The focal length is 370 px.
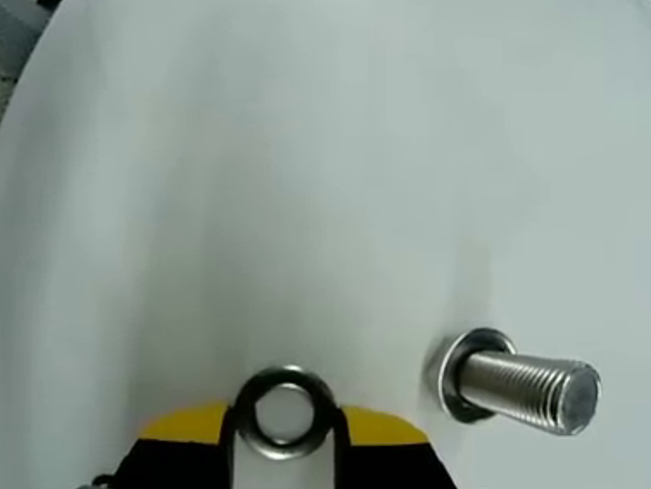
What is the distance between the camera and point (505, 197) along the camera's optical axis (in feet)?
0.488

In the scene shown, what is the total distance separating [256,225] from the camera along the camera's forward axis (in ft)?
0.435

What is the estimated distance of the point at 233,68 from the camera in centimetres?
14.5

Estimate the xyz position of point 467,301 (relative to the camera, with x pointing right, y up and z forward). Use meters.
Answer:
(0.057, -0.022, 0.137)

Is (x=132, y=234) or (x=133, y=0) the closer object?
(x=132, y=234)

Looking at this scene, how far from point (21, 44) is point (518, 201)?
0.283 m

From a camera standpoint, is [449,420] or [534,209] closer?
[449,420]

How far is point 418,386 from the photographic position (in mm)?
129

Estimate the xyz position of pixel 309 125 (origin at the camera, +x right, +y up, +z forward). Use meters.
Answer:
(-0.005, 0.048, 0.143)

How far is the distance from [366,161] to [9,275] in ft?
0.528

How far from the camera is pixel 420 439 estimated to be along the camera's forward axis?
0.085 meters

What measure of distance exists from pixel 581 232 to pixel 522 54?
104 millimetres

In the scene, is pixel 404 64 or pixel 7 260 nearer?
pixel 7 260

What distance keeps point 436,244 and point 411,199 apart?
2.0 cm

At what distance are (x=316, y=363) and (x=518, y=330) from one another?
87mm

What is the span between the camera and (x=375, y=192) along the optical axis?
0.462 ft

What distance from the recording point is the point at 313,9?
157 millimetres

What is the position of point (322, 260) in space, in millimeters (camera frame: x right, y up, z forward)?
(-1, -6, 133)

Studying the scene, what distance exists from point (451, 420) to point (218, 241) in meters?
0.114

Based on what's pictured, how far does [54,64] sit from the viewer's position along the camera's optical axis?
13.6cm

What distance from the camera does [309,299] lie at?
0.426 ft
